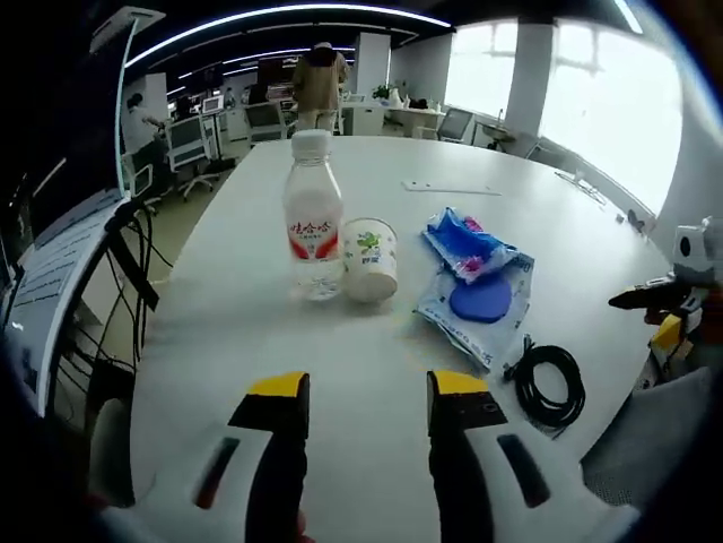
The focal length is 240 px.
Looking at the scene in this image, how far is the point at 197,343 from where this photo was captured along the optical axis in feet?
0.663

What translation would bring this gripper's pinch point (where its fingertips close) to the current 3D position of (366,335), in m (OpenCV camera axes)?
(0.000, 0.016, 0.111)

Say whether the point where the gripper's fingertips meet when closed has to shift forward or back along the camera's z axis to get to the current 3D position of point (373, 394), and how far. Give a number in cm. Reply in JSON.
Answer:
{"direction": "forward", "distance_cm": 6.5}

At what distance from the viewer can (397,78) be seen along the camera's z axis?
14.741ft

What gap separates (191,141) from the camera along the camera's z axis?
1735mm

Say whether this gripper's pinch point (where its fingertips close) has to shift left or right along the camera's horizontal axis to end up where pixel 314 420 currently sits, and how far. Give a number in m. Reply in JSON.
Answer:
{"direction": "left", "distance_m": 0.043}

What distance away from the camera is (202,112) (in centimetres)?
206.4

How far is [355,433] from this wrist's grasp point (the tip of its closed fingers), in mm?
92

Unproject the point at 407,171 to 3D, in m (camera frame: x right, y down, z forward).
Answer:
(0.104, -0.265, 0.604)

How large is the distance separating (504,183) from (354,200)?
52.4 centimetres

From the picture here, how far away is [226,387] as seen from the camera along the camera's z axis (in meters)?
0.175

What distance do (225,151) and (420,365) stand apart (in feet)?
15.650

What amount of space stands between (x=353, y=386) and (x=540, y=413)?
7.50 inches

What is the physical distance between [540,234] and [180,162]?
2960 mm

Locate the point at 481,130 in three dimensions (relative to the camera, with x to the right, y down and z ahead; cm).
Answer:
(157.0, -192.2, 263.6)

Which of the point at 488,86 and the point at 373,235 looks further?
the point at 488,86

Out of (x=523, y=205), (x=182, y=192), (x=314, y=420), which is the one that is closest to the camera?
(x=314, y=420)

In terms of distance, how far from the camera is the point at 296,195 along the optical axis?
0.179m

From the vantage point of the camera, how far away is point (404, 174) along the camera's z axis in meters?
0.582

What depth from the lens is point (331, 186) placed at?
18.7 cm

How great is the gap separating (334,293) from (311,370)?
3.67 inches

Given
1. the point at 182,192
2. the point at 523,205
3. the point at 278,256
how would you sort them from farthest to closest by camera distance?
the point at 182,192 > the point at 523,205 > the point at 278,256

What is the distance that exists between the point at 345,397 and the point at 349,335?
0.066 metres

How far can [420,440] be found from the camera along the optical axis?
0.516 feet

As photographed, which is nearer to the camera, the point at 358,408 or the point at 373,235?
the point at 358,408

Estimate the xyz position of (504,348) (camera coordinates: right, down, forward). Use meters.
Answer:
(0.152, 0.089, 0.225)
